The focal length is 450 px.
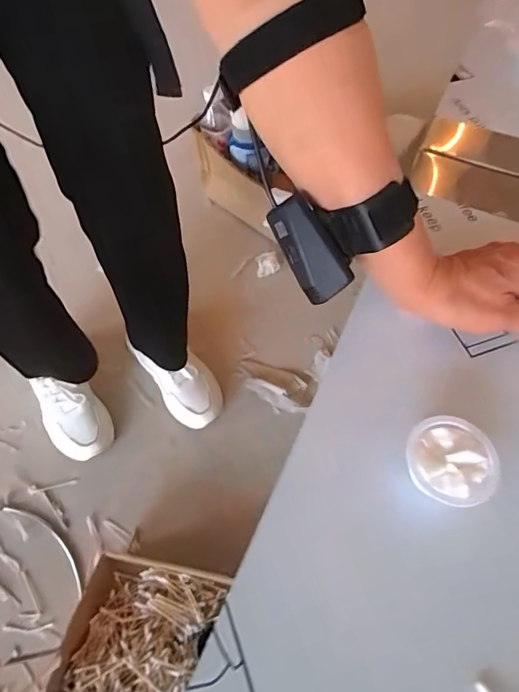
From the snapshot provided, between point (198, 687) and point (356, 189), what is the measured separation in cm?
29.9

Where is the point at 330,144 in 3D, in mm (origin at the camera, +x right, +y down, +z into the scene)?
(42, -118, 264)

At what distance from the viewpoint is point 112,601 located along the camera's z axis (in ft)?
2.104

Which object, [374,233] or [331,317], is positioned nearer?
[374,233]

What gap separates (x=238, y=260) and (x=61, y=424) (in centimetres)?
47.7

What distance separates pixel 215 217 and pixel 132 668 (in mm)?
816

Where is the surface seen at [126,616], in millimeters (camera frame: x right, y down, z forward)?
(-186, 378, 630)

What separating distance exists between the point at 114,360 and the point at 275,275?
0.369 meters

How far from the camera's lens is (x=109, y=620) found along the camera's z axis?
2.050ft

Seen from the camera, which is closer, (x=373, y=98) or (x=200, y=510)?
(x=373, y=98)

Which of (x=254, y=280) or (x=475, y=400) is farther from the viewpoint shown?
(x=254, y=280)

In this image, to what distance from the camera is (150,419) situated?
31.35 inches

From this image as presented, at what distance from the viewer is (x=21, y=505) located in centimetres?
71.6

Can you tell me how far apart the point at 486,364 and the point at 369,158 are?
17.7cm

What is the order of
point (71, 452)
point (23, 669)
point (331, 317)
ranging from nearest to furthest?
point (23, 669), point (71, 452), point (331, 317)

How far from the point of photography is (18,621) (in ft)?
2.102

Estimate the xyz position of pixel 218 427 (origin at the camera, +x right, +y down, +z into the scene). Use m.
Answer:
(-0.071, 0.142, 0.789)

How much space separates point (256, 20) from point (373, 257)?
162 mm

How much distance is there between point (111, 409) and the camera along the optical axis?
79.5 centimetres

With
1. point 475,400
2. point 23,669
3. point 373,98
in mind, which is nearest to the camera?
point 373,98

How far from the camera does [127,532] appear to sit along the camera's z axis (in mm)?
703

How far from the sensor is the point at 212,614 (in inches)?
25.36

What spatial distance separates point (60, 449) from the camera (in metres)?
0.750
